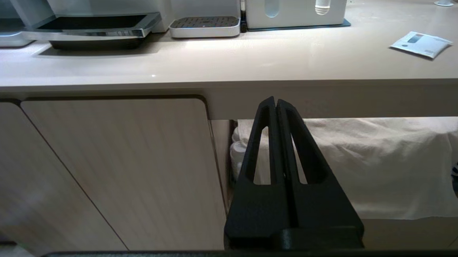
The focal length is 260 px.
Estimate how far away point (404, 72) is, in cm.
51.7
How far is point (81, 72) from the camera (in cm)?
56.1
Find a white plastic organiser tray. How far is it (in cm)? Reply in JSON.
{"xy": [296, 15], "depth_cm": 70.7}
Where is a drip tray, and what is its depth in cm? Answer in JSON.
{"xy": [115, 32], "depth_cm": 59.5}
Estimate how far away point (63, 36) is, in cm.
59.9
